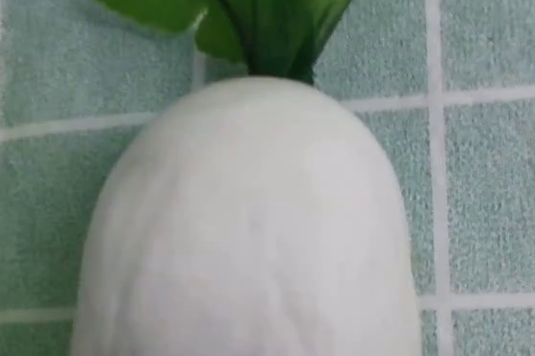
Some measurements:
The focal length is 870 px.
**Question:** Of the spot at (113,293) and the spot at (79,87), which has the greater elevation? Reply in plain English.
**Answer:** It's the spot at (113,293).

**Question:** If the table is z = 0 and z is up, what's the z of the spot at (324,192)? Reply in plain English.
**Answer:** It's 4.6 centimeters up.

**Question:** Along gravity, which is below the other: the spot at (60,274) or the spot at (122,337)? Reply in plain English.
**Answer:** The spot at (60,274) is lower.

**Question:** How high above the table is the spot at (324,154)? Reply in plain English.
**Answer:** It's 4.5 centimeters up.

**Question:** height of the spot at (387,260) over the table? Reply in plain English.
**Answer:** It's 4.2 centimeters up.

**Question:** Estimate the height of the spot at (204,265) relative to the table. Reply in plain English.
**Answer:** Its height is 4.9 centimeters.

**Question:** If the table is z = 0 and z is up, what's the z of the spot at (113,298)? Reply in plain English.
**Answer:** It's 4.7 centimeters up.

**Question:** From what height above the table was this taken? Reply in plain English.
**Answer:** The camera is at 16.0 centimeters.

